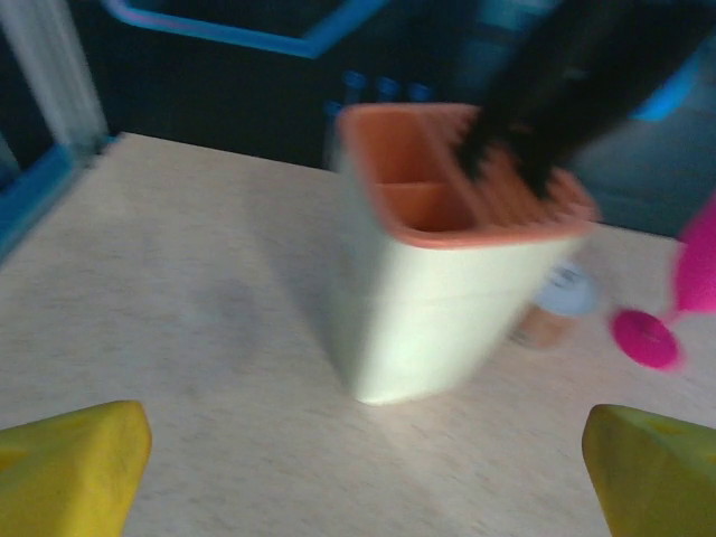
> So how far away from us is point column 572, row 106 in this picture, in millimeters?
about 213 millimeters
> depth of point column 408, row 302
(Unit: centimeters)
about 25 centimeters
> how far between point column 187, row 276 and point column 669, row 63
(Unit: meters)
about 0.40 meters
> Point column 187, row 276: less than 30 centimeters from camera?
no
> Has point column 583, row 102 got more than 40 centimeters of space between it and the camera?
no
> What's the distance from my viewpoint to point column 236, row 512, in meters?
about 0.30 meters
